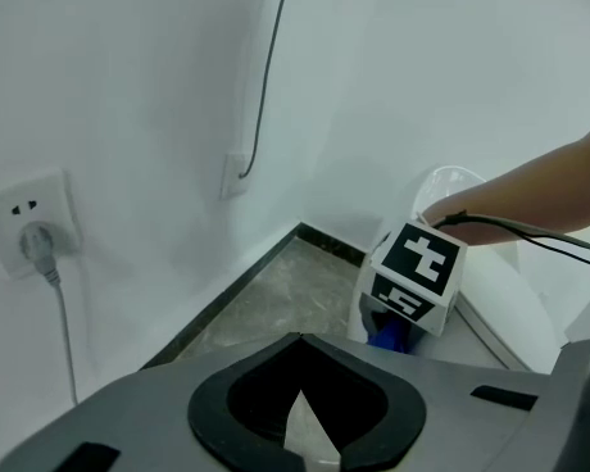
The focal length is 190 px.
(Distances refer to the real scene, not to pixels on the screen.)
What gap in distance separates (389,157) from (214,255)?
79.3 cm

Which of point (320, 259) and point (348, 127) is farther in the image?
point (320, 259)

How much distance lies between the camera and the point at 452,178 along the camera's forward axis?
456mm

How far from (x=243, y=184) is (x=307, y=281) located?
50.4cm

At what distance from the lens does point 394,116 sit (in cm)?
69.8

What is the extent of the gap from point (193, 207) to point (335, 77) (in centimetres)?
70.1

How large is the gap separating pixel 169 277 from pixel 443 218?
416 mm

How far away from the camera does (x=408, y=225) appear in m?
0.158

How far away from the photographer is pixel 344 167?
2.800ft

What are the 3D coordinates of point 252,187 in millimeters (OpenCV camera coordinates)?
(-106, -119, 466)

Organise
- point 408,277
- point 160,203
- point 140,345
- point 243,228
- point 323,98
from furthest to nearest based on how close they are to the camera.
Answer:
point 323,98
point 243,228
point 140,345
point 160,203
point 408,277

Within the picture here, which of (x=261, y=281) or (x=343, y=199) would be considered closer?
(x=261, y=281)

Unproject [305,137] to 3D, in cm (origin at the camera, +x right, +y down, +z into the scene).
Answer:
(3.8, -34.4, 63.7)

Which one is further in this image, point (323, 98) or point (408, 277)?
point (323, 98)

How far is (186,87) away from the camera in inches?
7.63

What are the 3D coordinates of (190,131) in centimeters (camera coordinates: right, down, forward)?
(-14.7, -14.8, 23.6)

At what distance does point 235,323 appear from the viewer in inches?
20.56

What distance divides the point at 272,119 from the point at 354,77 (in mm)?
589

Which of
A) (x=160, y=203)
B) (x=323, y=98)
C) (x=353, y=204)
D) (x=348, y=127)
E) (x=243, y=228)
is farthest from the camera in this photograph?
(x=353, y=204)

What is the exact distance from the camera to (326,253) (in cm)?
102.2

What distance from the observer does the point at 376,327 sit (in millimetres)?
249

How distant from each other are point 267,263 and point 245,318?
27.3cm

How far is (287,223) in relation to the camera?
0.898 metres
